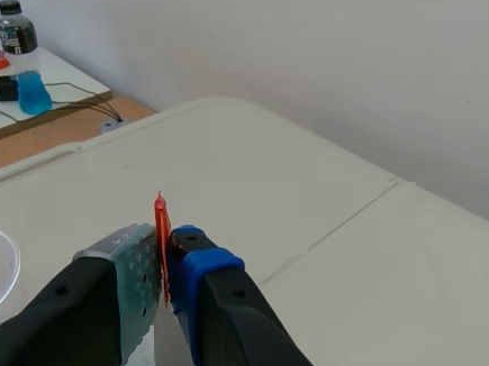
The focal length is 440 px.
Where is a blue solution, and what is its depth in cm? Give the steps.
Location: (34, 98)
Edges: (18, 97), (45, 88)
Size in the image = √((45 − 18)² + (97 − 88)²) = 28 px
True size ≈ 5.9 cm
Distance = focal length × true size / size in the image = 440 × 5.9 / 28 = 92.7 cm
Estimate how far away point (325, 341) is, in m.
0.31
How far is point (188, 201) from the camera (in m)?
0.42
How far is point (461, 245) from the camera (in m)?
0.38
